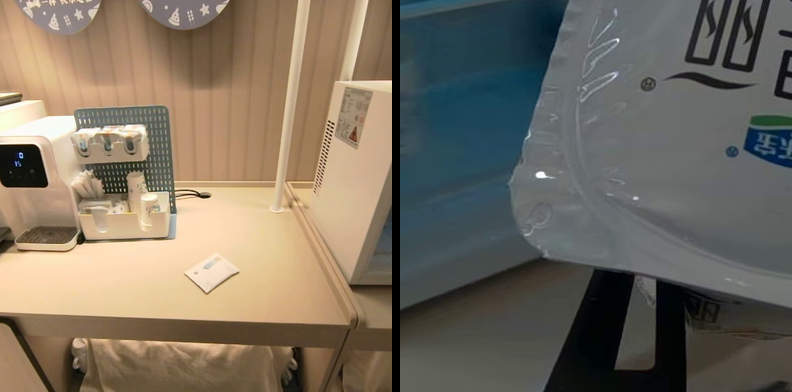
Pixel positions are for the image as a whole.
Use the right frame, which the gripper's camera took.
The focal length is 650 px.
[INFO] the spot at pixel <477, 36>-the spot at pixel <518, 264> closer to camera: The spot at pixel <518, 264>.
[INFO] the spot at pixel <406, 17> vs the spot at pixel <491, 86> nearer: The spot at pixel <406, 17>.
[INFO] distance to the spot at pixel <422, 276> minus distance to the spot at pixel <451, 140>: -9.8 cm.
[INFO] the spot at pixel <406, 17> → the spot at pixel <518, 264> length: 20.1 cm.
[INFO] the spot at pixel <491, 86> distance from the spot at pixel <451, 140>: 8.6 cm.
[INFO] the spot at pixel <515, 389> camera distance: 48.5 cm.
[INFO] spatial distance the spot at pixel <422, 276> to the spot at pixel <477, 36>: 25.0 cm.
